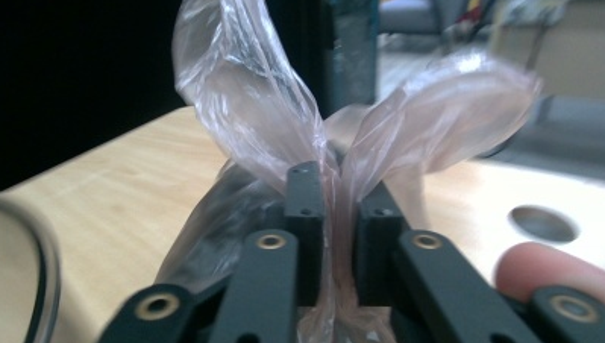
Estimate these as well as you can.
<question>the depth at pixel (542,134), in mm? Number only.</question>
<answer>1594</answer>
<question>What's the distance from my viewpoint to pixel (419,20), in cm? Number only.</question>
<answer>270.3</answer>
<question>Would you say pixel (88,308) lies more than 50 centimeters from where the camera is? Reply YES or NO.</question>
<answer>NO.</answer>
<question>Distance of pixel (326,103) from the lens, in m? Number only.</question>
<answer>1.453</answer>
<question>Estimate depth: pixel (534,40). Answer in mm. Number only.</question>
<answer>1145</answer>
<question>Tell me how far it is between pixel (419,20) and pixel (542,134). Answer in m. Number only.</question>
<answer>1.552</answer>
